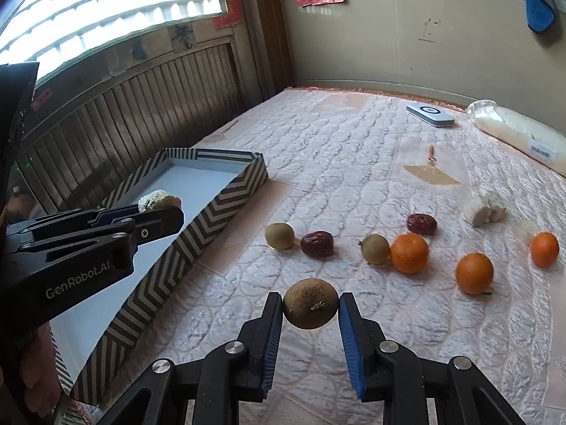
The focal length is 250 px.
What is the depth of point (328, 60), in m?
0.653
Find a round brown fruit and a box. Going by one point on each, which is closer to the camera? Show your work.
Round brown fruit: pixel (311, 303), depth ≈ 11.2 cm
Box: pixel (192, 234), depth ≈ 21.0 cm
Comparison: 11.2 < 21.0
Closer: round brown fruit
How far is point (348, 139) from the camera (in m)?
0.345
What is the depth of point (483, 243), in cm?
18.9
